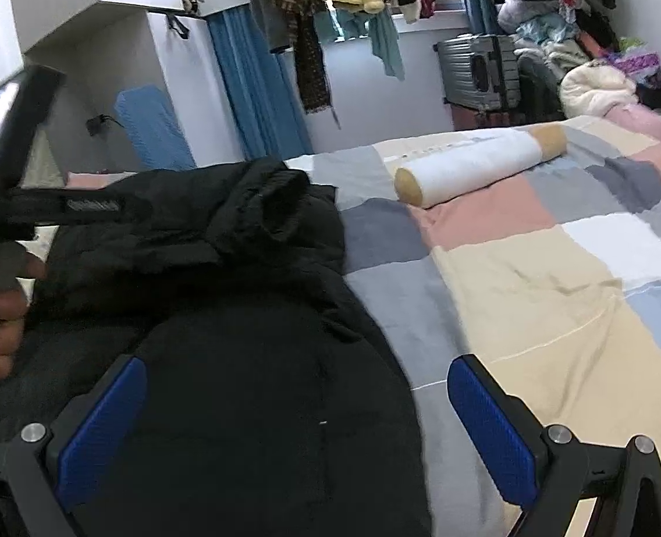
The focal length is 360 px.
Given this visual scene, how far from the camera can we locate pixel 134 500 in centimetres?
17.3

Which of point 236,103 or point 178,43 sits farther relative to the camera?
point 236,103

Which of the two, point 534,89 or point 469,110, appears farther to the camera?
point 469,110

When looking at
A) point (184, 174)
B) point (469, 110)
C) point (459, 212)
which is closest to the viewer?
point (184, 174)

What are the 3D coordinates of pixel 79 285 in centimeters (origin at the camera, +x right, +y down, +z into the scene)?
(-30.9, 2.4, 36.6)

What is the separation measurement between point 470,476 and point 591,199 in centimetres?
49.9

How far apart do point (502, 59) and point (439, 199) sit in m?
1.494

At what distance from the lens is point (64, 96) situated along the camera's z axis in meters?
1.134

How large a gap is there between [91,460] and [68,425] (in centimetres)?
1.1

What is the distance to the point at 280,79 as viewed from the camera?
6.522ft

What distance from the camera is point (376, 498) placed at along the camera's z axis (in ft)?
0.568

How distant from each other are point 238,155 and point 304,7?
4.168 ft

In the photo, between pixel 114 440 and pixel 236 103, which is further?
pixel 236 103

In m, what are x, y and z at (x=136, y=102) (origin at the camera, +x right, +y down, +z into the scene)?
(-0.698, -0.608, 1.068)

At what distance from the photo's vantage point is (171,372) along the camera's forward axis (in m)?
0.284

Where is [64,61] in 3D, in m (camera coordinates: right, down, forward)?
(-1.192, -0.944, 1.094)

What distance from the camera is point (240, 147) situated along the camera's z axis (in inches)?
85.31

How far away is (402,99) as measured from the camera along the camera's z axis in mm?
2141

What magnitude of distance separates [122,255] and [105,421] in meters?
0.323

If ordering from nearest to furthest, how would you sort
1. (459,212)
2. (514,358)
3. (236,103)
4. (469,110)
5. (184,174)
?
(514,358), (184,174), (459,212), (469,110), (236,103)

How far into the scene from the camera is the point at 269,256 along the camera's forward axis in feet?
1.108

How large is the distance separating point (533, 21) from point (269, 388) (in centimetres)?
216.5

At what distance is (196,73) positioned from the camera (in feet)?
5.245
